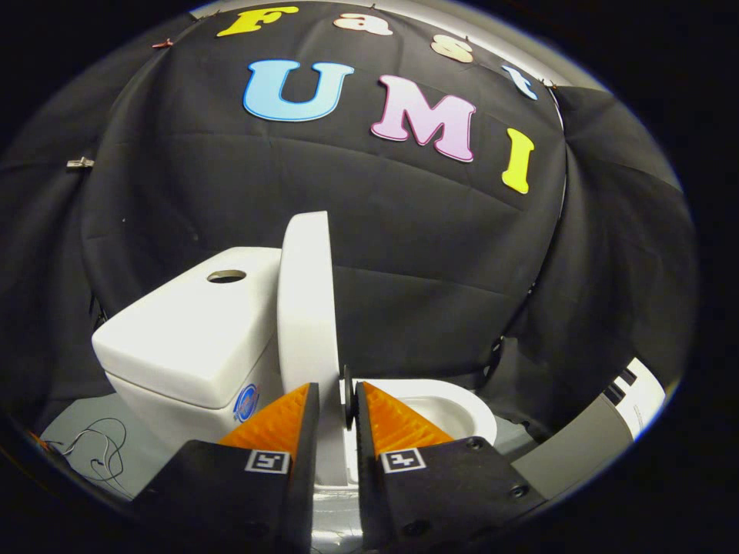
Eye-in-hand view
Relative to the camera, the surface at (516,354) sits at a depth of 111.4 centimeters.
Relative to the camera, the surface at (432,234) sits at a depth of 81.3 centimeters.
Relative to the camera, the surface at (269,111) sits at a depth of 52.9 centimeters.
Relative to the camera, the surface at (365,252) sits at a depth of 78.5 centimeters.
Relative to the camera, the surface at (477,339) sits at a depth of 109.2 centimeters.
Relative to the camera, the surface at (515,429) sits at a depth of 91.7 centimeters.
